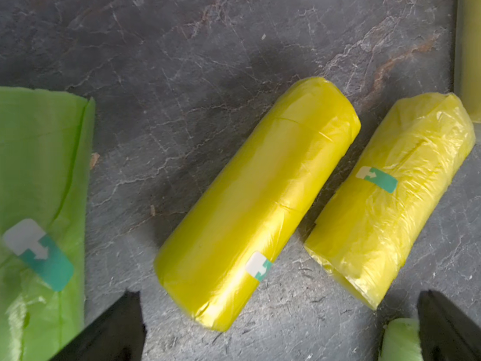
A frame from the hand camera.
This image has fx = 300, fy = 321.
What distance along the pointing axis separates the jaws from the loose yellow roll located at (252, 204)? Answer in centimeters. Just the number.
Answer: 5.6
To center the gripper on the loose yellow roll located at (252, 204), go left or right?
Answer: left
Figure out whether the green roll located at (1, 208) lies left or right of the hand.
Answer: left
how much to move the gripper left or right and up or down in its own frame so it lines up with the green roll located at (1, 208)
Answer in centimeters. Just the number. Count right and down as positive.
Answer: (-9.7, -2.2)
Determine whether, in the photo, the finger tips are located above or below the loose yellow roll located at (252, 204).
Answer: below
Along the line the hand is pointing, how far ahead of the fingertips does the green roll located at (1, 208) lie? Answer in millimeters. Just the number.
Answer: 22
